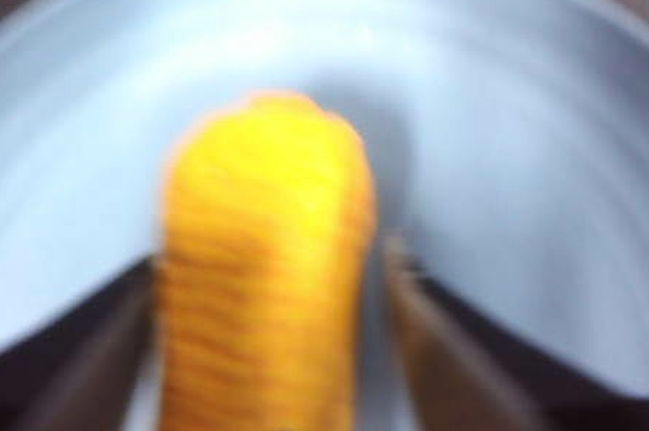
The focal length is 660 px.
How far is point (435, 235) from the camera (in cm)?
14.6
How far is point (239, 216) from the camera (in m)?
0.118
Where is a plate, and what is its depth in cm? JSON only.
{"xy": [549, 144], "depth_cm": 14.4}
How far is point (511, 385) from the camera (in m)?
0.084
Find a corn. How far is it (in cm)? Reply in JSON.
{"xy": [270, 206], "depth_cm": 11.7}
